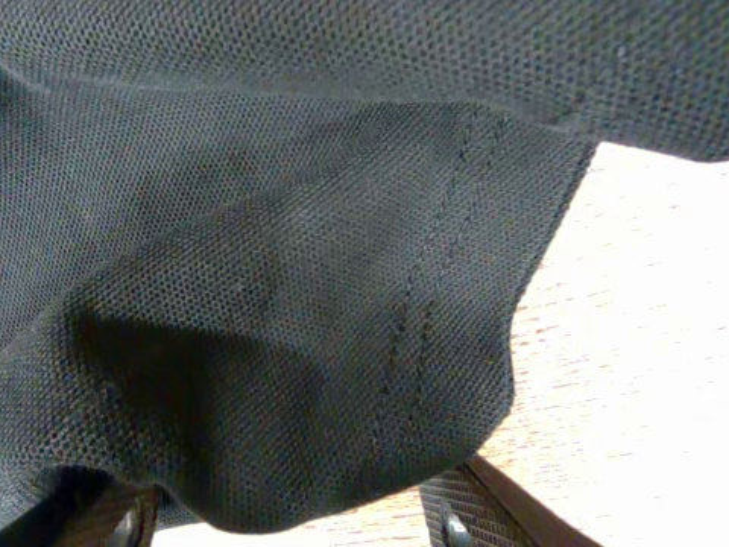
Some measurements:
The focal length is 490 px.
How far in front of the tool tip does the dark fabric seen at (190, 211) sit along the approach axis, ignoring sideways offset, in millimeters? Tell me briefly.
=> Roughly 9 mm.
side-to-side offset of the dark fabric seen at (190, 211) from fingertips
Report lengths in millimeters. Tell me briefly.
=> About 18 mm left, I think.
